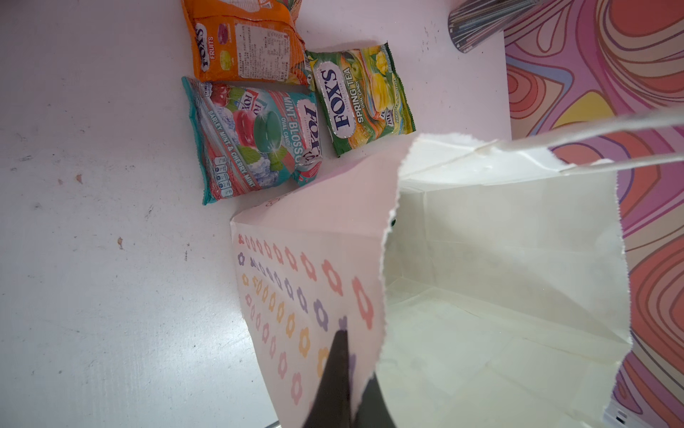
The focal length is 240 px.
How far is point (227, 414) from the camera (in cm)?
27.6
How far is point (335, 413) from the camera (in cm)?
6.1
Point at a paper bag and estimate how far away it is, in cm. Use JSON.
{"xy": [502, 317], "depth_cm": 24.6}
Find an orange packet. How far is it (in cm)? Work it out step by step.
Position in the image: (248, 45)
Edge pixels: (193, 42), (303, 42)
Apparent size = 303 - 193 = 110 px
Physical size ≈ 11.9 cm
Depth = focal length * physical size / apparent size = 240 * 11.9 / 110 = 26.0 cm
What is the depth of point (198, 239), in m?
0.266
